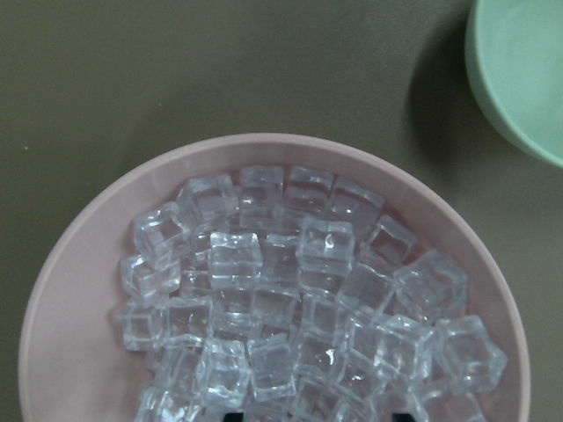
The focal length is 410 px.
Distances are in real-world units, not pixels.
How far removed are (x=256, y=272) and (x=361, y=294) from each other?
0.052 metres

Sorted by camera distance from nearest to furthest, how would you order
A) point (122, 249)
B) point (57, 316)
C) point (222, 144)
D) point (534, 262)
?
1. point (222, 144)
2. point (57, 316)
3. point (122, 249)
4. point (534, 262)

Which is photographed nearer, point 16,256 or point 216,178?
point 216,178

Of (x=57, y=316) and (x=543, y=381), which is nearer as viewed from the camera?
(x=57, y=316)

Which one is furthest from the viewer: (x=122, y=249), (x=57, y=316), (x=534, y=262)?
(x=534, y=262)

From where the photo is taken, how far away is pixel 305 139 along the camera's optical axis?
0.149 metres

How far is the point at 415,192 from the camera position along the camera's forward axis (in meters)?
0.149

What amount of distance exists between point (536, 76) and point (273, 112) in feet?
0.506

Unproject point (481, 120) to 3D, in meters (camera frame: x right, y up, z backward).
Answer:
(0.118, 0.053, -0.242)

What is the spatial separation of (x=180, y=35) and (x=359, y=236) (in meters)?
0.163

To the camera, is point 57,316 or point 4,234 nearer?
point 57,316

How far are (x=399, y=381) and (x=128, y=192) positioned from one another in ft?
0.472

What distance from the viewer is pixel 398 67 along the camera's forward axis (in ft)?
0.792

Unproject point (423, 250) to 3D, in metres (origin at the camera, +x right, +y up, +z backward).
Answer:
(0.066, -0.019, -0.190)

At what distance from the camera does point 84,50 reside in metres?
0.250

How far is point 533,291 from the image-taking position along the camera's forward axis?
0.815ft

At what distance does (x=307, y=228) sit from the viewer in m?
0.192

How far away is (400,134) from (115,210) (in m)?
0.166

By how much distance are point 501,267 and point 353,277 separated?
0.380 ft

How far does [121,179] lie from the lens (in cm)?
15.4

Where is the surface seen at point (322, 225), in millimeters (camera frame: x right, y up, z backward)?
(19, -7, -189)

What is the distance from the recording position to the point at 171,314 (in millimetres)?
210

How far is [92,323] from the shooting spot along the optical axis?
0.198m
